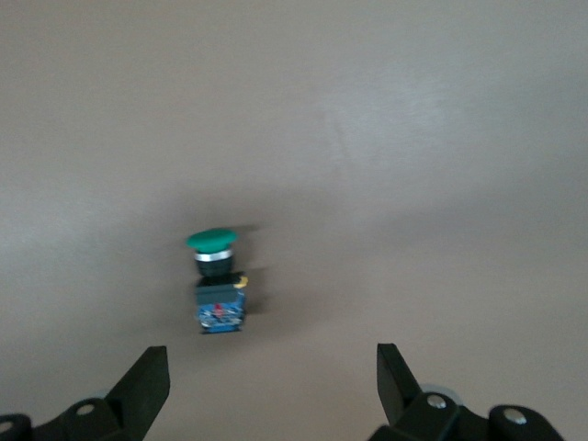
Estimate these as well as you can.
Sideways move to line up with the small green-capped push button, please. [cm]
left by 5.1 cm
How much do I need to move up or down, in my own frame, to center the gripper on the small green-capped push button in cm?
up by 3.3 cm
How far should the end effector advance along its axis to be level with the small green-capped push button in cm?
10.7 cm
